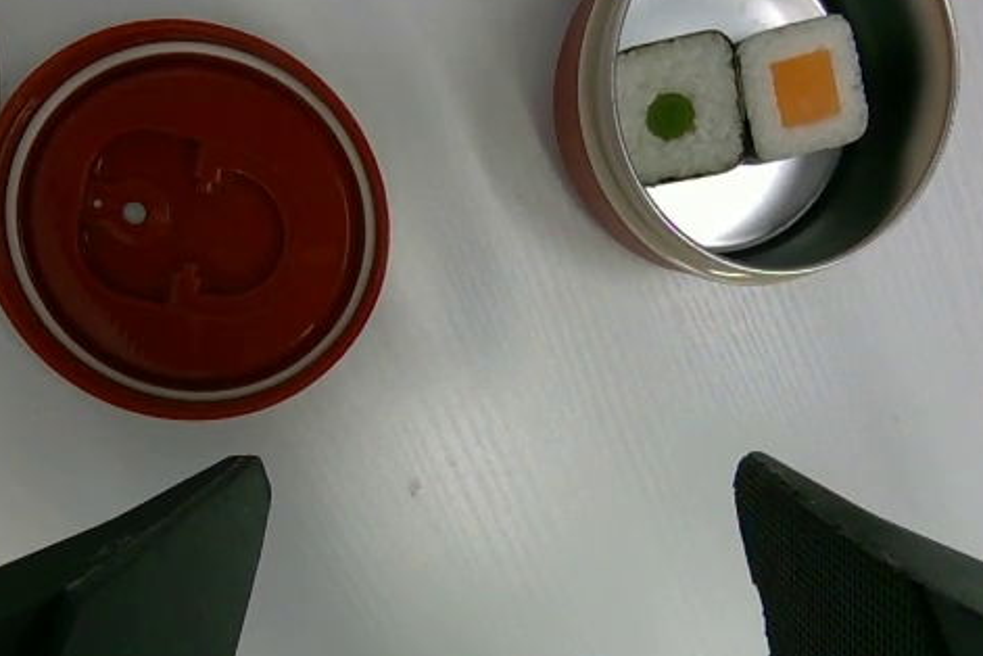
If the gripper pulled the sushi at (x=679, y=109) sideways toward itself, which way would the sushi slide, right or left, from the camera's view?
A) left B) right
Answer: A
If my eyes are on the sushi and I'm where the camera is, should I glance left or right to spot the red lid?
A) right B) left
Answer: B
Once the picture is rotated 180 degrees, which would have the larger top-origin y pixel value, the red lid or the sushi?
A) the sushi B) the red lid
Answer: A
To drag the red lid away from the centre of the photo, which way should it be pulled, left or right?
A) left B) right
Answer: A
